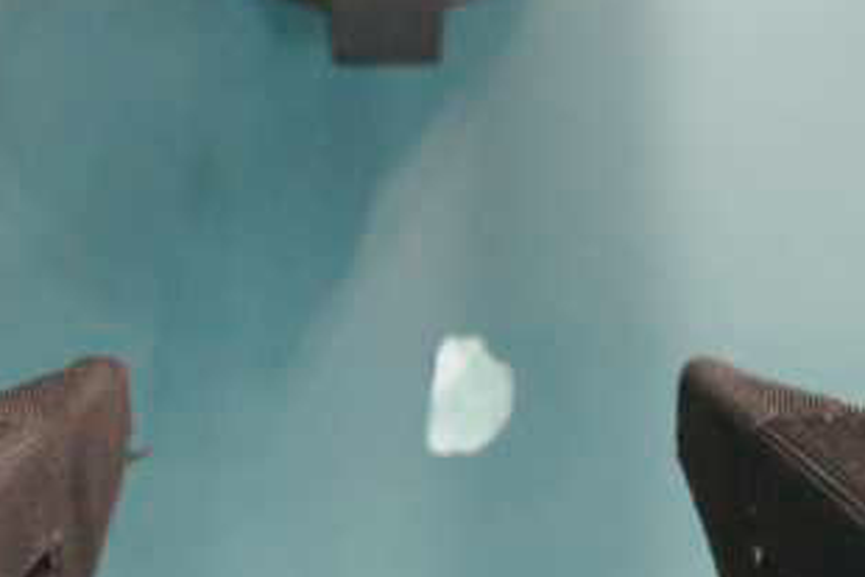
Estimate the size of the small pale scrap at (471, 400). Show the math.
Real span ~ 1.8 cm
Edge pixels: (471, 338), (471, 455)
Span in the image = 455 - 338 = 117 px
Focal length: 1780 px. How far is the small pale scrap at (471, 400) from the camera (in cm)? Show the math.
Distance = focal length * real span / span in the image = 1780 * 1.8 / 117 = 27.4 cm
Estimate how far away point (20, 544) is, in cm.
13.1
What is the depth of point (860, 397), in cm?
26.9
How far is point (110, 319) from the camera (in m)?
0.27
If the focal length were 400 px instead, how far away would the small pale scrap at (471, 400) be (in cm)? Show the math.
Distance = focal length * real span / span in the image = 400 * 1.8 / 117 = 6.2 cm
